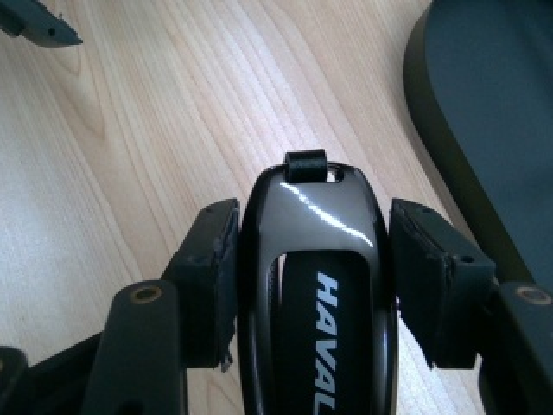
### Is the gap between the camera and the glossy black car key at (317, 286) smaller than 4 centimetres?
No

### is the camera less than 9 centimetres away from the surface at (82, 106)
No

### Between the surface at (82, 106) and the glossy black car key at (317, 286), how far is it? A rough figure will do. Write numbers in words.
Eighteen centimetres

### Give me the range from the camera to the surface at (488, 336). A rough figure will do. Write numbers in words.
Seven centimetres

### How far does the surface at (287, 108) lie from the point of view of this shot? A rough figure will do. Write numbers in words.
Twenty-two centimetres

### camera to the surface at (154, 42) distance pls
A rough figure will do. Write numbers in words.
Twenty-two centimetres

